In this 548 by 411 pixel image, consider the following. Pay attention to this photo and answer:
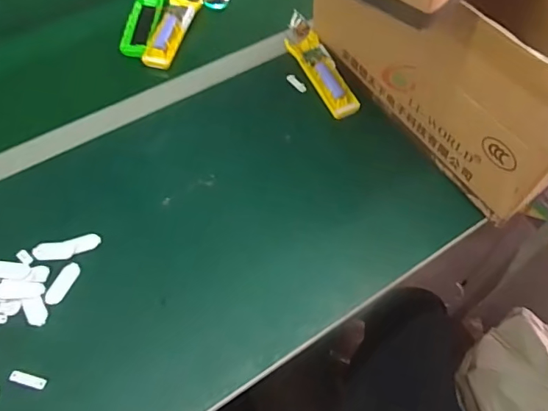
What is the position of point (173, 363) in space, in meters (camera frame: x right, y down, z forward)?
(-0.107, 0.170, 0.529)

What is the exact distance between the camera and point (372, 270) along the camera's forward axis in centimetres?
60.4

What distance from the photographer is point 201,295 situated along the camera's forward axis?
0.576 meters

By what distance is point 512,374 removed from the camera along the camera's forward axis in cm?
106.9

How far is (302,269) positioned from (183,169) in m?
0.209

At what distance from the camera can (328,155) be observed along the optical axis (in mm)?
672

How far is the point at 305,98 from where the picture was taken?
709mm

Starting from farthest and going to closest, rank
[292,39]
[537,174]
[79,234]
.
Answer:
1. [292,39]
2. [79,234]
3. [537,174]

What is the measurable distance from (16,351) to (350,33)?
575 mm

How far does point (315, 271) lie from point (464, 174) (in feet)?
0.760

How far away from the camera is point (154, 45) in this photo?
0.750 m

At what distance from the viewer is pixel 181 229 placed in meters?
0.607

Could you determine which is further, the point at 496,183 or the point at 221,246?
the point at 221,246

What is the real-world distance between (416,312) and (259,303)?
9.87 inches

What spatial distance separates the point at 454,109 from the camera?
0.531 metres

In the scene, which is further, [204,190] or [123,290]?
[204,190]

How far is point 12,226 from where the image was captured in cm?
60.6

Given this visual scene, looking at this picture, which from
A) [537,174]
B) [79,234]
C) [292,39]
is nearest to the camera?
[537,174]

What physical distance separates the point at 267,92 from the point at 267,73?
0.140 ft

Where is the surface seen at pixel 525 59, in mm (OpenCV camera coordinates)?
(233, -136, 405)

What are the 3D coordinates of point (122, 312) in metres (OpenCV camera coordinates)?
(-0.171, 0.121, 0.558)

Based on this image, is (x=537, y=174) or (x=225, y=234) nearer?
(x=537, y=174)

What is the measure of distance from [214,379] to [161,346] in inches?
2.80
